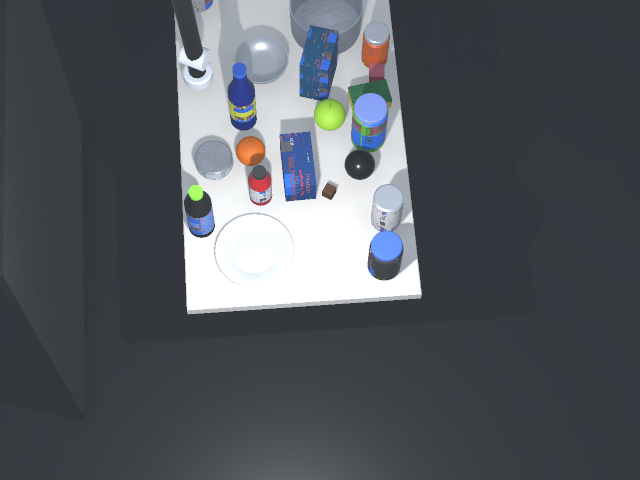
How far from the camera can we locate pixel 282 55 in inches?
124.06

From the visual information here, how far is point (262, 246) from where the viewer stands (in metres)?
2.984

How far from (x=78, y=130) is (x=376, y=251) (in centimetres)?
135.3

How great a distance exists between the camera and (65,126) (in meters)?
3.630

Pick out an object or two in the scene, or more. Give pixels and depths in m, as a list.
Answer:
- bottle (241, 99): 2.963 m
- plate (254, 250): 2.980 m

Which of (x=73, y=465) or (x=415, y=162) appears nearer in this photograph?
(x=73, y=465)

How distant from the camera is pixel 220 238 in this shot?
2977 millimetres

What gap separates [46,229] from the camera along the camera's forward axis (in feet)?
10.502

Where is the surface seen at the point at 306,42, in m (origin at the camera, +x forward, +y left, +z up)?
(3.013, 0.030, 0.437)

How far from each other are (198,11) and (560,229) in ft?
4.185

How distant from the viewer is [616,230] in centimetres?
386.0

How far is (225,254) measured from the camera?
2969 mm

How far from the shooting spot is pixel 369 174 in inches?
118.67

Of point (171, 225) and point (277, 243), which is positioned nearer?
point (277, 243)

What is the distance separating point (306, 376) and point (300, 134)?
907mm

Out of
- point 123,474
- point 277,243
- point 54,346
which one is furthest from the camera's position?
point 123,474

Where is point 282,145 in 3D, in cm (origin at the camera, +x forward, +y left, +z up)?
(299.8, 8.3, 20.8)

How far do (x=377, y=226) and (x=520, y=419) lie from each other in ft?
3.064
